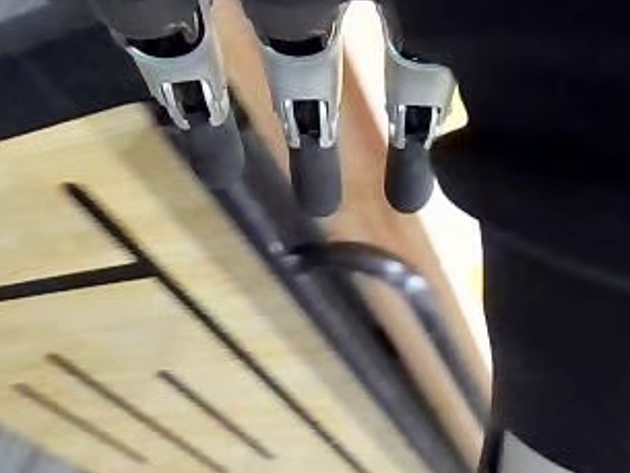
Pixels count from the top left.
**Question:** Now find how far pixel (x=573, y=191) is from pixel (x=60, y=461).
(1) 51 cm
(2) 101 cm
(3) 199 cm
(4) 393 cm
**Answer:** (2) 101 cm

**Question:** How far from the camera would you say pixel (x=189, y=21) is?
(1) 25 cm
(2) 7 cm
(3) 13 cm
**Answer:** (3) 13 cm

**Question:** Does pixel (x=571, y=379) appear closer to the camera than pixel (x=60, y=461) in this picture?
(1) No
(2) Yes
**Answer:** (2) Yes

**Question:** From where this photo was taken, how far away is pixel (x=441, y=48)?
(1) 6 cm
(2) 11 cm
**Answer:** (1) 6 cm

